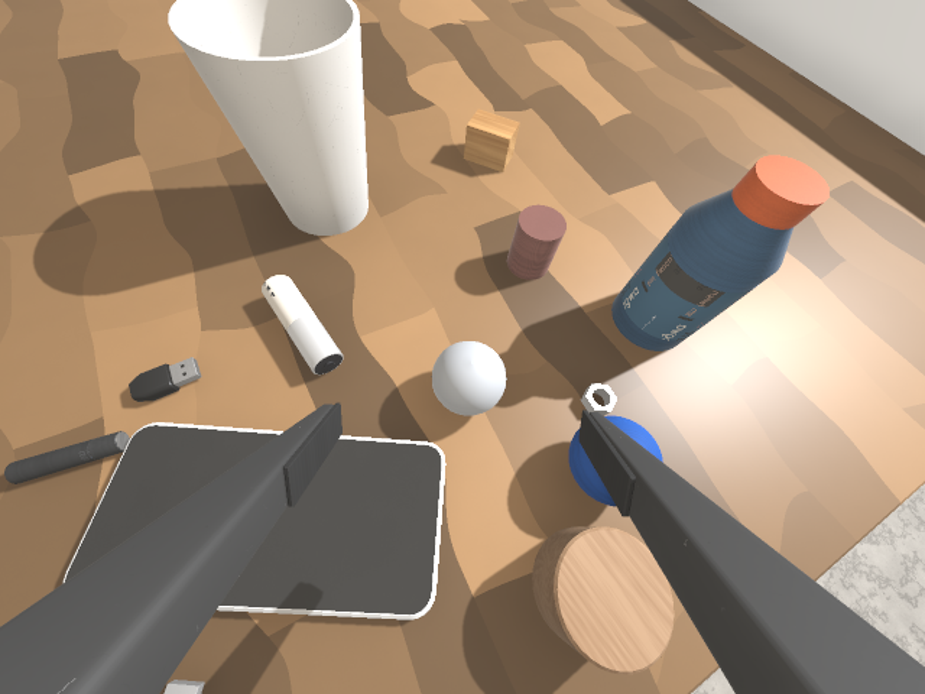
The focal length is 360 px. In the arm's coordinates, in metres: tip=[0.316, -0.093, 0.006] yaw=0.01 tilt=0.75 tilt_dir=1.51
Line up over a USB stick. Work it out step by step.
USB stick: at (164, 380)
Where the gripper would land if it went straight down: (446, 470)
Offset right in the image: about -0.152 m
Offset up in the image: about 0.038 m
Image right, in the arm's axes = (cos(yaw), sin(yaw)) = (cos(0.01), sin(0.01)) = (1.000, 0.010)
Image up, in the arm's axes = (-sin(yaw), cos(yaw)) = (-0.010, 1.000)
Move = offset right * image right + offset up * image up = -0.152 * (1.000, 0.010) + 0.038 * (-0.010, 1.000) = (-0.152, 0.036) m
Goal = tip + move = (0.316, -0.093) + (-0.152, 0.036) = (0.164, -0.057) m
Distance to move = sqrt((-0.152)^2 + 0.036^2) = 0.156 m
Lined up before the move (within 0.02 m)? 0.156 >= 0.02, so no
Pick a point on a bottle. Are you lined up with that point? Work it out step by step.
Bottle: at (717, 253)
Where the gripper would land if it went straight down: (446, 470)
Offset right in the image: about 0.117 m
Offset up in the image: about 0.090 m
Image right, in the arm's axes = (cos(yaw), sin(yaw)) = (cos(0.01), sin(0.01)) = (1.000, 0.010)
Image up, in the arm's axes = (-sin(yaw), cos(yaw)) = (-0.010, 1.000)
Move = offset right * image right + offset up * image up = 0.117 * (1.000, 0.010) + 0.090 * (-0.010, 1.000) = (0.116, 0.091) m
Goal = tip + move = (0.316, -0.093) + (0.116, 0.091) = (0.432, -0.002) m
Distance to move = sqrt(0.116^2 + 0.091^2) = 0.147 m
Lined up (within 0.02 m)? 0.147 >= 0.02, so no
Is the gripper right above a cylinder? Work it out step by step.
Cylinder: at (604, 597)
Where the gripper would land if it went straight down: (446, 470)
Offset right in the image: about 0.063 m
Offset up in the image: about -0.049 m
Image right, in the arm's axes = (cos(yaw), sin(yaw)) = (cos(0.01), sin(0.01)) = (1.000, 0.010)
Image up, in the arm's axes = (-sin(yaw), cos(yaw)) = (-0.010, 1.000)
Move = offset right * image right + offset up * image up = 0.063 * (1.000, 0.010) + (-0.049) * (-0.010, 1.000) = (0.063, -0.048) m
Goal = tip + move = (0.316, -0.093) + (0.063, -0.048) = (0.379, -0.141) m
Distance to move = sqrt(0.063^2 + (-0.048)^2) = 0.079 m
Lined up (within 0.02 m)? 0.079 >= 0.02, so no
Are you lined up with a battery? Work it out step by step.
Battery: at (302, 324)
Where the gripper would land if it went straight down: (446, 470)
Offset right in the image: about -0.085 m
Offset up in the image: about 0.072 m
Image right, in the arm's axes = (cos(yaw), sin(yaw)) = (cos(0.01), sin(0.01)) = (1.000, 0.010)
Image up, in the arm's axes = (-sin(yaw), cos(yaw)) = (-0.010, 1.000)
Move = offset right * image right + offset up * image up = -0.085 * (1.000, 0.010) + 0.072 * (-0.010, 1.000) = (-0.086, 0.071) m
Goal = tip + move = (0.316, -0.093) + (-0.086, 0.071) = (0.230, -0.022) m
Distance to move = sqrt((-0.086)^2 + 0.071^2) = 0.112 m
Lined up (within 0.02 m)? 0.112 >= 0.02, so no
